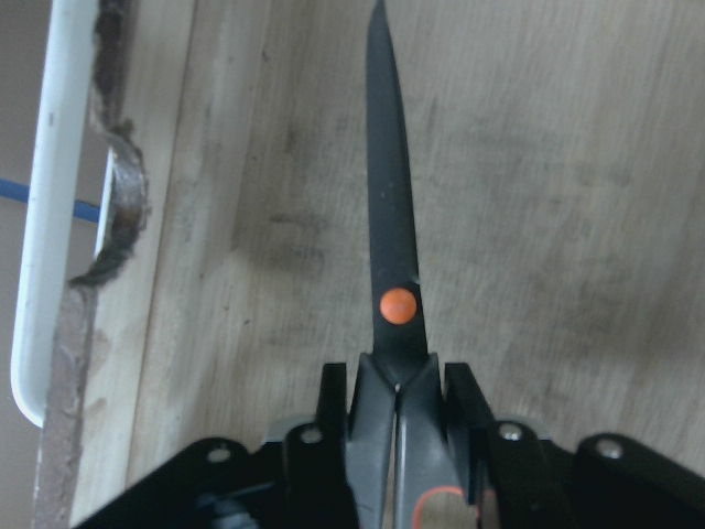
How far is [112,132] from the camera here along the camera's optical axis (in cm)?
13.1

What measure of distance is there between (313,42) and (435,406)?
0.14m

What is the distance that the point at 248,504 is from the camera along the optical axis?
0.321 feet

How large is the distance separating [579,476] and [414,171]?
0.394 feet

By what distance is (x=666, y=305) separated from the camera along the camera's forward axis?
18.7 cm

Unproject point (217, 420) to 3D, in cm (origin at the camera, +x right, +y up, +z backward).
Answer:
(-5.5, -6.2, -20.1)

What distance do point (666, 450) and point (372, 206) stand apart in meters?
0.15

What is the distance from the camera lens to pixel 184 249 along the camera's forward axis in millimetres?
160

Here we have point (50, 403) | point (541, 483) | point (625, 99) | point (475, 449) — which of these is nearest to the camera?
point (541, 483)

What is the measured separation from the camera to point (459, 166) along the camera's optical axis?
0.19 m

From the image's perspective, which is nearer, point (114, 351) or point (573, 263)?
point (114, 351)

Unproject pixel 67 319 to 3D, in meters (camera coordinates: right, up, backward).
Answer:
(-0.075, -0.014, -0.132)

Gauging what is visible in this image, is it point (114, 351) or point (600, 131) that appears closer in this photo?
point (114, 351)

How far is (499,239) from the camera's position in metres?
0.19

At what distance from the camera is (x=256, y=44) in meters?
0.17

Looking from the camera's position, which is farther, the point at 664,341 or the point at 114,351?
the point at 664,341

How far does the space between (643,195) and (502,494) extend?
141 mm

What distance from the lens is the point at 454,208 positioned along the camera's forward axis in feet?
0.63

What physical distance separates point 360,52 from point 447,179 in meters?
0.06

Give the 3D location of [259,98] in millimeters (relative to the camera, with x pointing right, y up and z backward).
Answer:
(-36, 61, -190)

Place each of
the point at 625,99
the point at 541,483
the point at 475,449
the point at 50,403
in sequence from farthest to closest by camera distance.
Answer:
the point at 625,99, the point at 50,403, the point at 475,449, the point at 541,483

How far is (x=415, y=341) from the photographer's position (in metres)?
0.14
